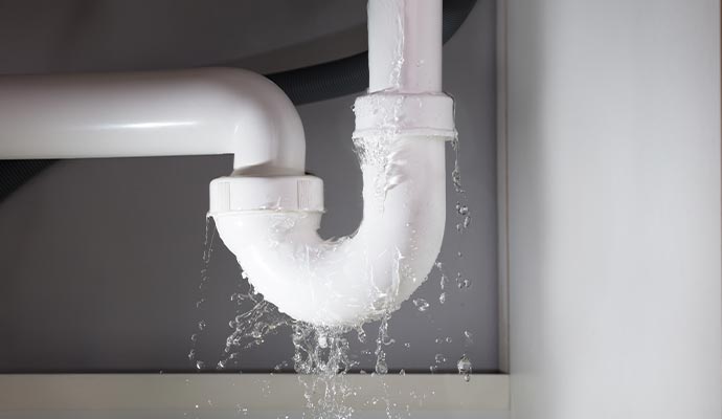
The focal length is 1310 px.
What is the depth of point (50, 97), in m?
0.742
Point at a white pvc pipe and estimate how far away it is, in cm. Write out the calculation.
Pixel: (356, 257)
Edge pixels: (255, 288), (444, 194)
Apparent size = √((444 − 255)² + (288 − 194)²) = 211 px
Physical size ≈ 11.2 cm
Depth = focal length × physical size ÷ apparent size = 1310 × 11.2 ÷ 211 = 69.5 cm
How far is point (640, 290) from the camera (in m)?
0.644
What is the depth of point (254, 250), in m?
0.708
